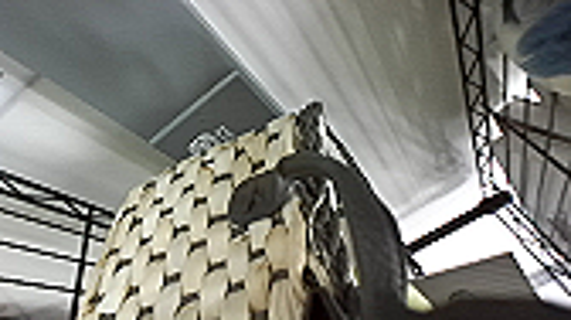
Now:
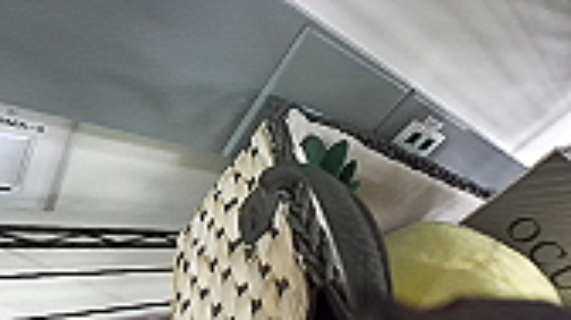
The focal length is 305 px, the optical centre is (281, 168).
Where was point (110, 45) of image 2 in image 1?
[93, 33]
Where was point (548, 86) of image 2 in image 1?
[409, 179]
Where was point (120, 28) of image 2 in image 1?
[106, 25]
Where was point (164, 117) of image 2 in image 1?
[113, 96]
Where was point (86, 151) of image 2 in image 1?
[29, 106]
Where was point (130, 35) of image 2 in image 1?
[111, 32]
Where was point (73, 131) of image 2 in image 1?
[27, 85]
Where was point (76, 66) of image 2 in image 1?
[61, 36]
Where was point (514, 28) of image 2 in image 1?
[384, 127]
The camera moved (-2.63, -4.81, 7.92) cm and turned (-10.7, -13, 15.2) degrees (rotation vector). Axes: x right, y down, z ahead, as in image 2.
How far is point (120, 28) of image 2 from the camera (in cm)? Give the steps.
Match in image 1: (106, 25)
Lens distortion: small
With the camera's turn undone = (106, 25) rotated by (10.7, 13, -15.2) degrees = (140, 14)
Shift in x = 140 − 120 = 20 px
Pixels from centre = 140 − 281 = -141 px
Depth = (focal length × move right − pixels from centre × move ahead) ÷ shift = (305 × (-2.63) − (-141) × 7.92) ÷ 20 = (-802.15 − (-1116.72)) ÷ 20 = 314.57 ÷ 20 = 15.7 cm
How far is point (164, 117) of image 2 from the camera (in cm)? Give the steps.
Match in image 1: (113, 96)
Lens distortion: small
With the camera's turn undone = (113, 96) rotated by (10.7, 13, -15.2) degrees = (169, 80)
Shift in y = 80 − 117 = -37 px
Pixels from centre = 80 − 168 = -88 px
Depth = (focal length × move down − pixels from centre × move ahead) ÷ shift = (305 × (-4.81) − (-88) × 7.92) ÷ (-37) = (-1467.05 − (-696.96)) ÷ (-37) = -770.09 ÷ (-37) = 20.8 cm
